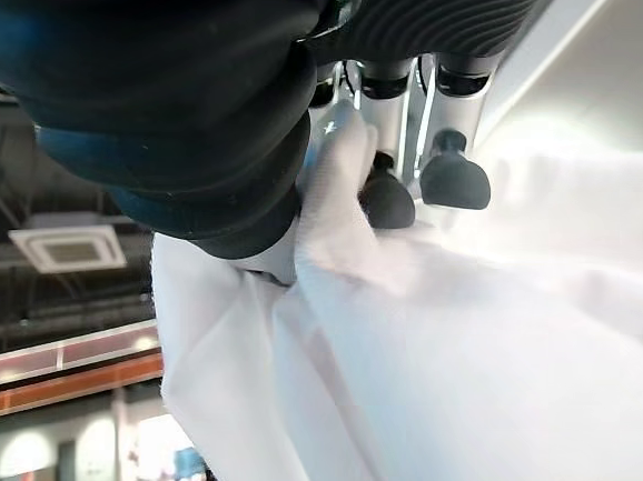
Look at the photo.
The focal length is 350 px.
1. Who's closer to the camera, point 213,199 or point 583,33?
Point 213,199
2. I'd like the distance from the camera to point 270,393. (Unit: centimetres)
10.6cm
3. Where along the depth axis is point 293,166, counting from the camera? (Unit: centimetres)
8.4cm
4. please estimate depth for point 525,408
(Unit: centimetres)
9.0cm
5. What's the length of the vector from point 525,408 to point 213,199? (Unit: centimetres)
9.4cm
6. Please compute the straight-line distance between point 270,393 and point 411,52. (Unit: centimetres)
10.6cm
